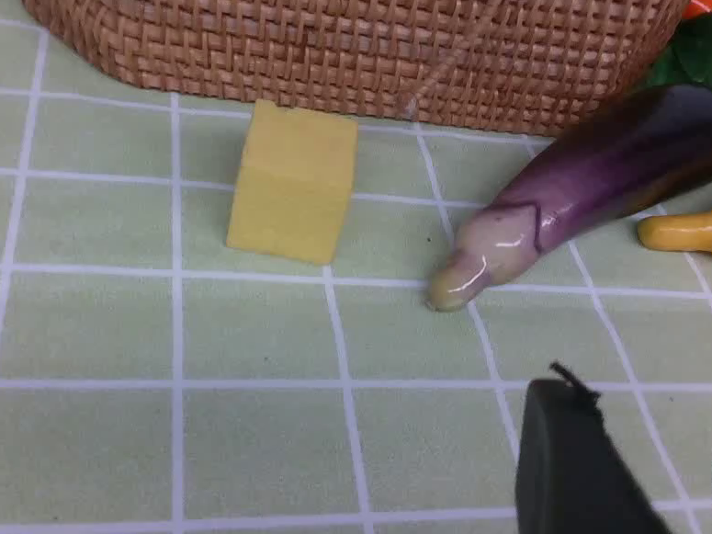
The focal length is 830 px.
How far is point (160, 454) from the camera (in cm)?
20.3
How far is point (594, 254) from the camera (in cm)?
29.9
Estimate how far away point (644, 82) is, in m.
0.34
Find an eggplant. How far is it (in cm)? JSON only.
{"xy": [657, 142], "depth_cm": 30.1}
